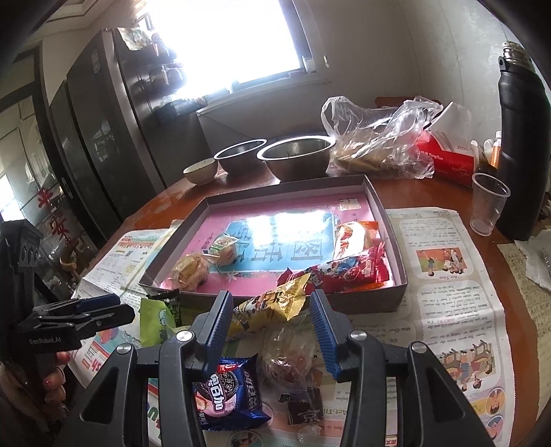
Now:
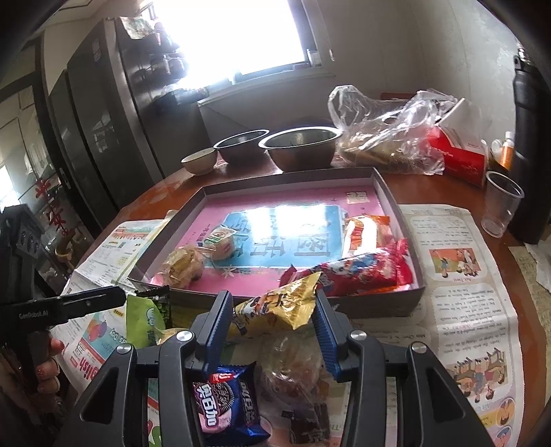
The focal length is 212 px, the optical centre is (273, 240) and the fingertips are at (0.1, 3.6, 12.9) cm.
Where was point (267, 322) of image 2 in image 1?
[266, 316]
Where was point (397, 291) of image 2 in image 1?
[381, 289]
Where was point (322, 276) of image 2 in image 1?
[314, 277]
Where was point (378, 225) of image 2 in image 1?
[366, 230]
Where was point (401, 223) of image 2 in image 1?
[388, 227]
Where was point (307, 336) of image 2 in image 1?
[301, 329]
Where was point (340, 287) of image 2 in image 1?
[329, 285]
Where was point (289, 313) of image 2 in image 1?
[283, 307]
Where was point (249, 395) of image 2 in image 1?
[251, 382]
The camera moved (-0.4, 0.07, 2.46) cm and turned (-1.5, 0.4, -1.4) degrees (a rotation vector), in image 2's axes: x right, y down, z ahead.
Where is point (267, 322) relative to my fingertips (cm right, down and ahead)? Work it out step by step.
Match in image 1: (266, 316)
Lens distortion: small
With the camera's turn undone = (266, 316) rotated by (1.5, -0.4, 1.4) degrees = (263, 310)
Disparity in y = 310 - 322 = -12 px
Pixels from centre = 310 - 240 = 70 px
Depth = (focal length * move down - pixels from centre * move ahead) / disparity = (212 * 0.07 - 70 * 2.46) / (-12) = (14.84 - 172.2) / (-12) = -157.36 / (-12) = 13.1 cm
Right of the camera ~ -0.4 cm
Down from the camera ~ 5.3 cm
From the fingertips = (right, down, depth) - fingertips = (-0.4, 5.3, 13.1) - (0.1, 3.6, 12.9) = (-0.5, 1.7, 0.2) cm
Would closing now pinch that exact spot? maybe
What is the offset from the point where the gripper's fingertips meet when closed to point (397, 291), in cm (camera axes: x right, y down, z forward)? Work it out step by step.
Match in image 1: (381, 289)
Lens distortion: too large to triangulate
Depth by eye ~ 12.6 cm
Right of the camera ~ 8.7 cm
Down from the camera ~ 3.6 cm
From the fingertips = (right, down, depth) - fingertips = (8.7, 3.6, 12.6) - (0.1, 3.6, 12.9) = (8.6, 0.0, -0.3) cm
Would closing now pinch that exact spot? no
